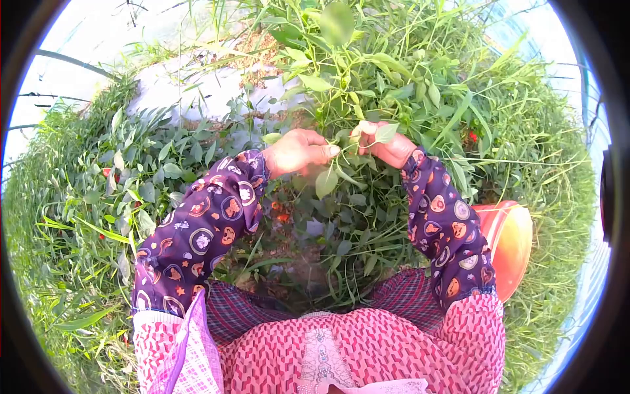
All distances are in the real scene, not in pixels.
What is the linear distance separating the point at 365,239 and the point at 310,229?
0.870 ft

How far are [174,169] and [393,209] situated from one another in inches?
19.72

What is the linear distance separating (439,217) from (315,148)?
0.242 meters

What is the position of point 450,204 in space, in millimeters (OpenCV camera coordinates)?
(244, 15, 288)

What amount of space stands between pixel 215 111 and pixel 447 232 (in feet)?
2.627

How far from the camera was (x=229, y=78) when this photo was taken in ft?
2.103

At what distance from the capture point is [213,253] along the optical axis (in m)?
0.268

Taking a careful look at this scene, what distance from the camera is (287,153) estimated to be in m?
0.300

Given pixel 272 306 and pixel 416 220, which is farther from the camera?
pixel 272 306

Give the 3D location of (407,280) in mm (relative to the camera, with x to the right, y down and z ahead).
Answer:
(199, 171, 348)

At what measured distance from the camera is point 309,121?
67.9 centimetres

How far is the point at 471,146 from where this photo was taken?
2.497 feet

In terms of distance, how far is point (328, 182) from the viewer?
1.182 ft

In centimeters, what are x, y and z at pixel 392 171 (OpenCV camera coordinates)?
(19.9, -5.8, 45.0)

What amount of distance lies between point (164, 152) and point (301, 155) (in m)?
0.269

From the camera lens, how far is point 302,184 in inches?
19.32

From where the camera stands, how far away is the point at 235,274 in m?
0.568

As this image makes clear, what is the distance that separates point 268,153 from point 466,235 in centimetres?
34.6

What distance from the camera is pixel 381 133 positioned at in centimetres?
31.5
